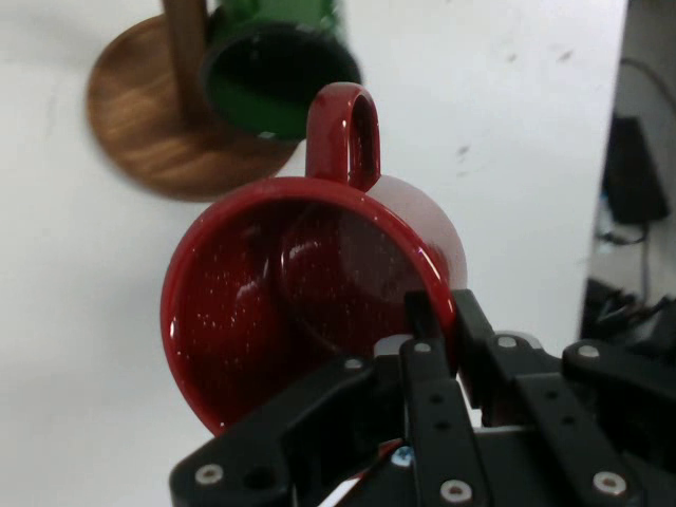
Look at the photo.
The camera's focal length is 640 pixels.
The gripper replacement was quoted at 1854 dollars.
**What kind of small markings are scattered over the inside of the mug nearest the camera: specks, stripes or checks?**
Specks

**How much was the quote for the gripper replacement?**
1854 dollars

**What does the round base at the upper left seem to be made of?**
It seems to be made of wood.

**For the wooden stand at (148, 123) and the red mug at (306, 285), how much farther from the camera is the first in inches? No need to be exact.**
6 inches

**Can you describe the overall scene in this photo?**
A black robotic gripper is holding a shiny mug by its rim above a white tabletop. Behind it is a wooden stand with a round base and a green mug beside its post. Dark objects and cables can be seen past the table's edge on the right.

**The point at (260, 372) or the point at (212, 469), which one's closer?**
the point at (212, 469)

